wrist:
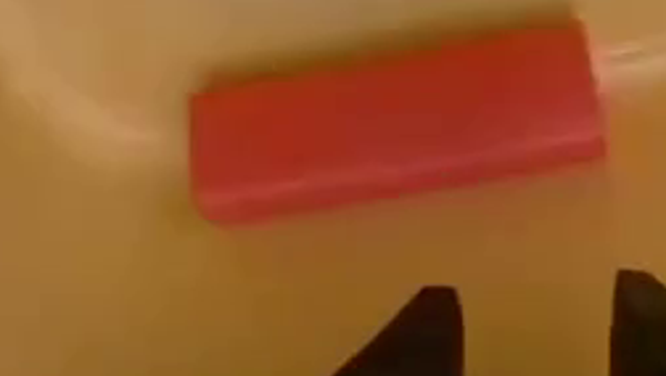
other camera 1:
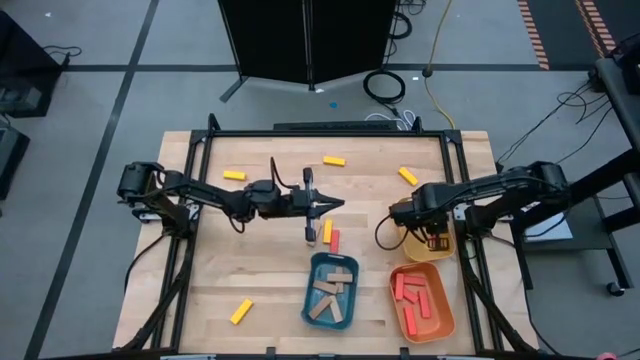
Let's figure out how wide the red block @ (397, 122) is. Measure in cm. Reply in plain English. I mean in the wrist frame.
The breadth of the red block @ (397, 122) is about 2.9 cm.

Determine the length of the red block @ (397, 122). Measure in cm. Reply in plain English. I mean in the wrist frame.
The longest measurement of the red block @ (397, 122) is around 7.6 cm.

